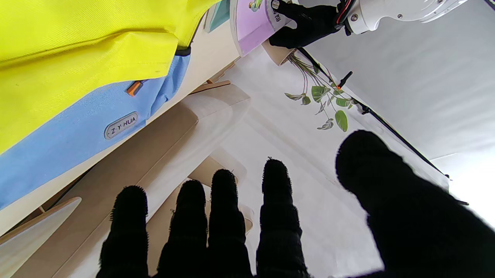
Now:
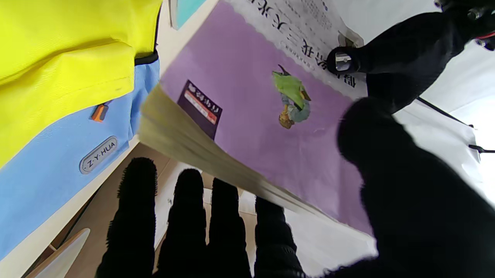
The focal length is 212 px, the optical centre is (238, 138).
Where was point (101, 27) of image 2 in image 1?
[161, 18]
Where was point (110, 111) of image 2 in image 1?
[143, 88]
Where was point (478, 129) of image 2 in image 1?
[452, 180]
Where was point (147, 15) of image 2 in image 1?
[193, 16]
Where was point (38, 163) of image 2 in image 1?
[78, 118]
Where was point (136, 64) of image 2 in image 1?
[175, 54]
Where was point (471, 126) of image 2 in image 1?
[447, 175]
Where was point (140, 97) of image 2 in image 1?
[166, 83]
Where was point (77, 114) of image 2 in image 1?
[119, 84]
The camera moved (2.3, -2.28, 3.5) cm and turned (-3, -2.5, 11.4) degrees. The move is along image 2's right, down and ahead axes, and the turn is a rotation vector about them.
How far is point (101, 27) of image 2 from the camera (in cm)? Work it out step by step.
Same point in image 1: (161, 18)
Lens distortion: small
Corrected for the turn = (161, 18) rotated by (3, 2.5, -11.4) degrees = (146, 22)
Parallax in x = 146 - 101 = 45 px
Pixels from centre = 146 - 238 = -92 px
Depth = (focal length · move right - pixels from centre · move ahead) / parallax = (212 · 2.3 - (-92) · 3.5) / 45 = (487.6 - (-322)) / 45 = 809.6 / 45 = 18.0 cm
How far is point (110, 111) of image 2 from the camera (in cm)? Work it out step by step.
Same point in image 1: (143, 88)
Lens distortion: small
Corrected for the turn = (143, 88) rotated by (3, 2.5, -11.4) degrees = (144, 96)
Parallax in x = 144 - 110 = 34 px
Pixels from centre = 144 - 238 = -94 px
Depth = (focal length · move right - pixels from centre · move ahead) / parallax = (212 · 2.3 - (-94) · 3.5) / 34 = (487.6 - (-329)) / 34 = 816.6 / 34 = 24.0 cm
